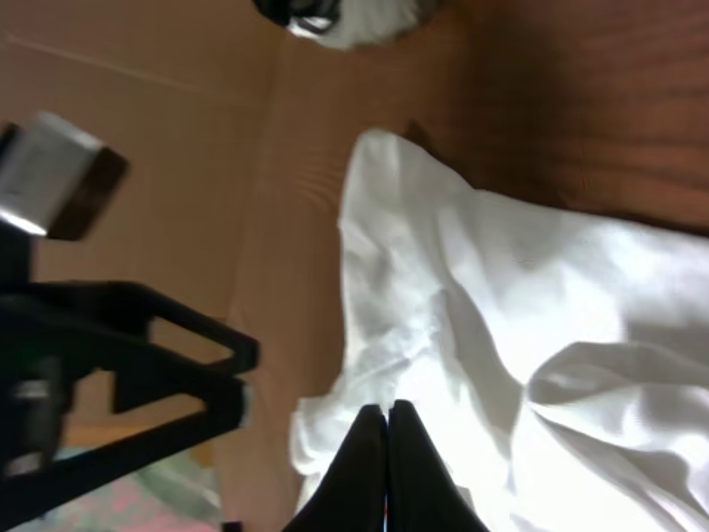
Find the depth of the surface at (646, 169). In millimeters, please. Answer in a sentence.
From the lens, the surface at (646, 169) is about 145 mm away.

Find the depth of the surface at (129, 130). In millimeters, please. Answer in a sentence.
From the lens, the surface at (129, 130) is about 787 mm away.

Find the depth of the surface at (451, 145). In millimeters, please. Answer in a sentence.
From the lens, the surface at (451, 145) is about 257 mm away.

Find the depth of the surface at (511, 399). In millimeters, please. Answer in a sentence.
From the lens, the surface at (511, 399) is about 169 mm away.

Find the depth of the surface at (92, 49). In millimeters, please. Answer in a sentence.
From the lens, the surface at (92, 49) is about 747 mm away.

